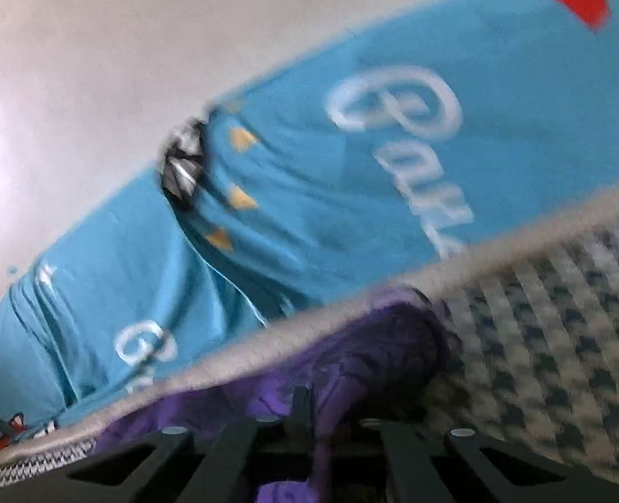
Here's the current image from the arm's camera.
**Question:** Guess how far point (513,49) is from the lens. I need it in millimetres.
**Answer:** Approx. 232 mm

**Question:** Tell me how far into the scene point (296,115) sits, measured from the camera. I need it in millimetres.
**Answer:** Approx. 277 mm

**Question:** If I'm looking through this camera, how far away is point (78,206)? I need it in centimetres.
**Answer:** Approx. 43.1 cm

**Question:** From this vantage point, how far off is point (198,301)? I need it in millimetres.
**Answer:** Approx. 332 mm

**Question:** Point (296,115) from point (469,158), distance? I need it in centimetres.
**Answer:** Approx. 11.7 cm

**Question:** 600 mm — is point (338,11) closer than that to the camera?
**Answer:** Yes

